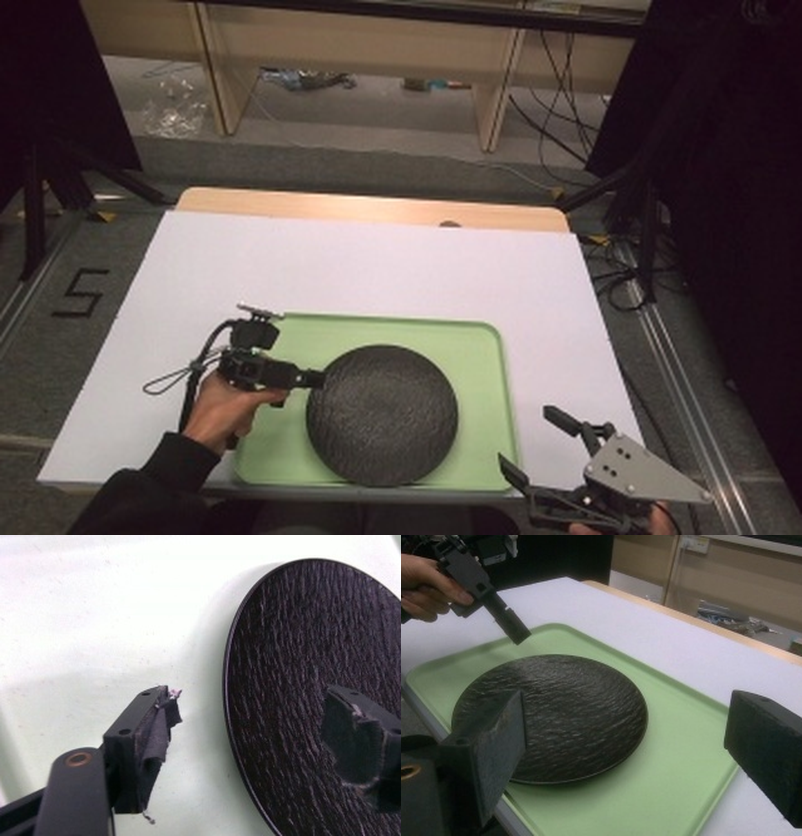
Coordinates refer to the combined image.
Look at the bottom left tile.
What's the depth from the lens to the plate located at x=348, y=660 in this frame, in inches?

7.6 inches

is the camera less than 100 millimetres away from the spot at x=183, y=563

nope

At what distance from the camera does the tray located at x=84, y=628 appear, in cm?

14.7 centimetres

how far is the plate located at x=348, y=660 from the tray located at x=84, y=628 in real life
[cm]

17.6 centimetres

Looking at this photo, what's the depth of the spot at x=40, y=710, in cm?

13.1 centimetres

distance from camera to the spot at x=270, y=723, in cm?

15.6 centimetres

